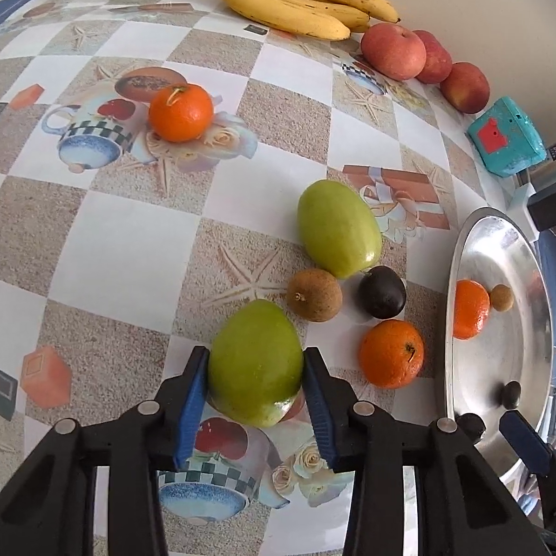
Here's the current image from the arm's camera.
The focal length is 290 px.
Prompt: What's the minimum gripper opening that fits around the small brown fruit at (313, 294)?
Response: 2.7 cm

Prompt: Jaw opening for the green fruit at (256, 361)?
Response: 3.6 cm

